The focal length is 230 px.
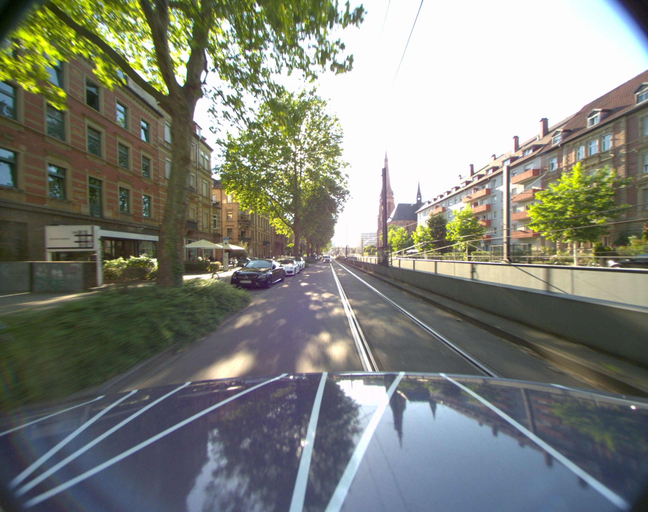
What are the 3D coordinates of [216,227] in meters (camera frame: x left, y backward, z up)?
(15.82, -32.95, 4.46)

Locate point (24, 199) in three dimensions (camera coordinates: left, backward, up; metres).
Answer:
(16.05, -12.14, 3.16)

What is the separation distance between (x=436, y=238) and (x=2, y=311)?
58210 mm

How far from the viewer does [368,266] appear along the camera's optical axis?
66.6 ft

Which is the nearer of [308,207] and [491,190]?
[308,207]

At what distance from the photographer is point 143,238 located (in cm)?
1933

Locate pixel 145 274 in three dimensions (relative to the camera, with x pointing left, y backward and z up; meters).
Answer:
(10.03, -12.69, -0.88)

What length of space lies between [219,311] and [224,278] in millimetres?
10526

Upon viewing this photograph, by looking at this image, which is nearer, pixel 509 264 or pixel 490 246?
pixel 509 264

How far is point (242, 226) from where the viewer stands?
46202mm

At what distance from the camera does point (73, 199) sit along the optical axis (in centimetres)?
1457

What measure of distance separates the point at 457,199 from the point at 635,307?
170 ft

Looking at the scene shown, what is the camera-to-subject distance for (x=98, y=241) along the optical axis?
9.96m

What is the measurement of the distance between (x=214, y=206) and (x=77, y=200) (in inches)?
696

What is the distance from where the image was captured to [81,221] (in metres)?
14.9

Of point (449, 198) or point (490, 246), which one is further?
point (449, 198)

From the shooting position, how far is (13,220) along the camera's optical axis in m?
11.7

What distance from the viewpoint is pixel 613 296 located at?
9.19m

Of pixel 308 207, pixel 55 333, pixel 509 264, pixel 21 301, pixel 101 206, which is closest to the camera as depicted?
pixel 55 333

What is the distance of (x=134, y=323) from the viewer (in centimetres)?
367

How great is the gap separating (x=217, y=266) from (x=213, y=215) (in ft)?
49.1

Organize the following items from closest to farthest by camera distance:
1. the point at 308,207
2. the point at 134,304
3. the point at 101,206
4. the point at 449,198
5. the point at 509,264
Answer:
the point at 134,304 → the point at 509,264 → the point at 101,206 → the point at 308,207 → the point at 449,198

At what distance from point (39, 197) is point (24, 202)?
2.56ft
